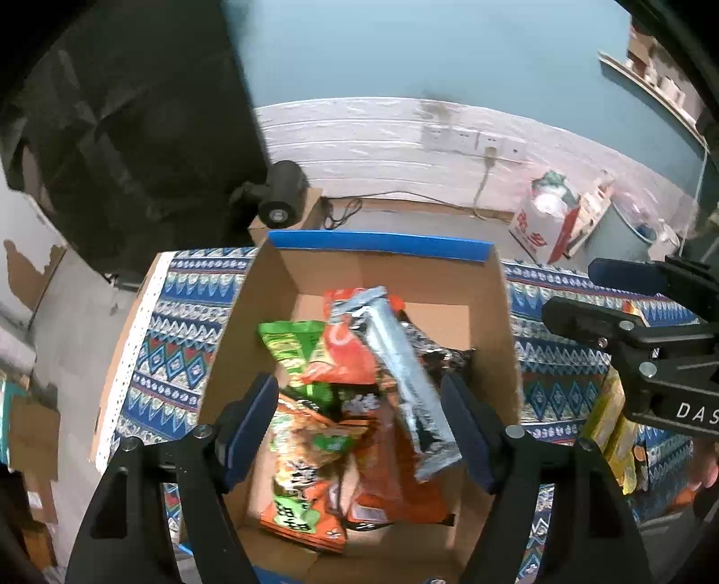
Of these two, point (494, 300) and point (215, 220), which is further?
point (215, 220)

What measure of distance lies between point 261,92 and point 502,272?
82.5cm

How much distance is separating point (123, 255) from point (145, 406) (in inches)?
18.09

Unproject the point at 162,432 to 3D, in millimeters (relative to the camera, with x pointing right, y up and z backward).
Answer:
(-252, -169, -261)

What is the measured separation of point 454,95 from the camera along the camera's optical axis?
56.1 cm

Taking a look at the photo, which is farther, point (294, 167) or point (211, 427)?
point (294, 167)

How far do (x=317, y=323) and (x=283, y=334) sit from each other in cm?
3.7

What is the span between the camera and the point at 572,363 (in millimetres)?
271

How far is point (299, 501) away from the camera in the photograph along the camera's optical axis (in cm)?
17.1

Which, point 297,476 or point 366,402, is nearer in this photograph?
point 297,476

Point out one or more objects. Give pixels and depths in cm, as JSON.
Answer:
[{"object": "long silver packet", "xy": [405, 373], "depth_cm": 18.9}, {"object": "cardboard box", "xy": [499, 315], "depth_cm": 20.6}]

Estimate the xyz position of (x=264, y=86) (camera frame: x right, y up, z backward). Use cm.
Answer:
(-27.4, 63.4, -58.6)

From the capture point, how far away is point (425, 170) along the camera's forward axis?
0.801 meters

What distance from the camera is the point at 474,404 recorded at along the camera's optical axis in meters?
0.086

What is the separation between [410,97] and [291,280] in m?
0.643

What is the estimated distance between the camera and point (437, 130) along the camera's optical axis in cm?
66.9

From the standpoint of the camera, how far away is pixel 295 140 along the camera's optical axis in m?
0.756

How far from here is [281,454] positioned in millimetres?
175
